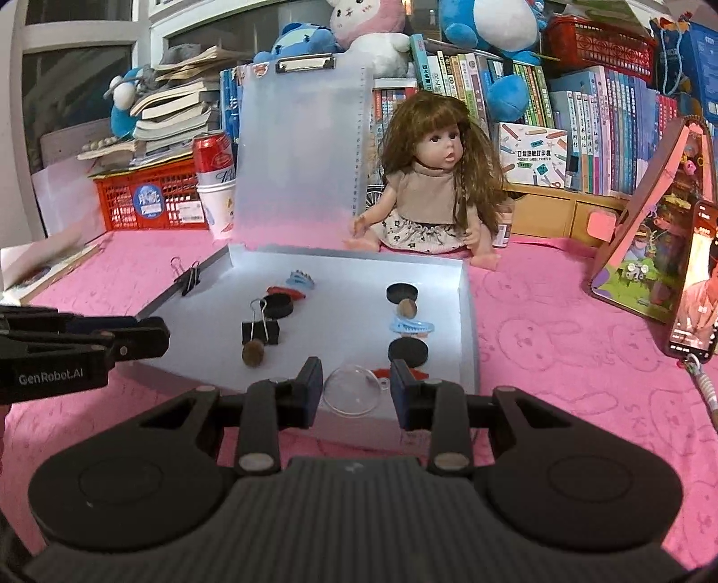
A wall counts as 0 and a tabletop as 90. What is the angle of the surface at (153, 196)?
About 2 degrees
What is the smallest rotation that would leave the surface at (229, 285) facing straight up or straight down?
About 1 degree
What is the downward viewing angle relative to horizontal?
About 31 degrees
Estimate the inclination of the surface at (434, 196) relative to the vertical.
About 6 degrees
